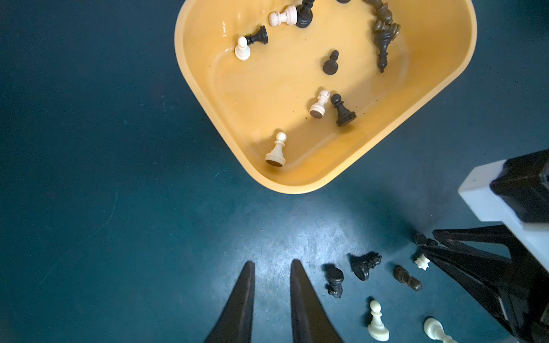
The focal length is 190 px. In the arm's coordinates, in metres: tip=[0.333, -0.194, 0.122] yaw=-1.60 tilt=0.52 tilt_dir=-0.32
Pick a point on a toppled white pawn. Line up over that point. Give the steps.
Toppled white pawn: pixel (275, 159)
Where the gripper would land: (255, 220)
Offset right in the picture ≈ 0.019 m
Offset up in the picture ≈ 0.061 m
Picture right, in the arm's axes = (cos(yaw), sin(yaw)) = (cos(-1.60), sin(-1.60)) = (-0.029, -1.000)
Picture up, in the arm's axes = (-sin(yaw), cos(yaw)) = (1.000, -0.029)
Move = offset right × picture right + offset up × picture up = 0.019 × (-0.029, -1.000) + 0.061 × (1.000, -0.029) = (0.060, -0.021) m
New position = tip + move = (0.333, -0.194) + (0.060, -0.021) = (0.393, -0.215) m
Distance to move = √(0.060² + (-0.021)²) = 0.064 m
Already lined up (within 0.02 m)? 0.064 ≥ 0.02, so no
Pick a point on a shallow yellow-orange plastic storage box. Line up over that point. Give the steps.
Shallow yellow-orange plastic storage box: pixel (256, 97)
Where the gripper would land: (255, 220)
Offset right in the picture ≈ 0.001 m
Offset up in the picture ≈ 0.123 m
Picture right, in the arm's axes = (cos(yaw), sin(yaw)) = (cos(-1.60), sin(-1.60)) = (-0.029, -1.000)
Picture up, in the arm's axes = (-sin(yaw), cos(yaw)) = (1.000, -0.029)
Move = offset right × picture right + offset up × picture up = 0.001 × (-0.029, -1.000) + 0.123 × (1.000, -0.029) = (0.123, -0.005) m
New position = tip + move = (0.333, -0.194) + (0.123, -0.005) = (0.456, -0.199) m
Distance to move = √(0.123² + (-0.005)²) = 0.123 m
Already lined up (within 0.02 m)? 0.123 ≥ 0.02, so no
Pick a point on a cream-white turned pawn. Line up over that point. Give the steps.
Cream-white turned pawn: pixel (286, 17)
Where the gripper would land: (255, 220)
Offset right in the picture ≈ 0.032 m
Offset up in the picture ≈ 0.198 m
Picture right, in the arm's axes = (cos(yaw), sin(yaw)) = (cos(-1.60), sin(-1.60)) = (-0.029, -1.000)
Picture up, in the arm's axes = (-sin(yaw), cos(yaw)) = (1.000, -0.029)
Move = offset right × picture right + offset up × picture up = 0.032 × (-0.029, -1.000) + 0.198 × (1.000, -0.029) = (0.197, -0.038) m
New position = tip + move = (0.333, -0.194) + (0.197, -0.038) = (0.530, -0.232) m
Distance to move = √(0.197² + (-0.038)²) = 0.201 m
Already lined up (within 0.02 m)? 0.201 ≥ 0.02, so no
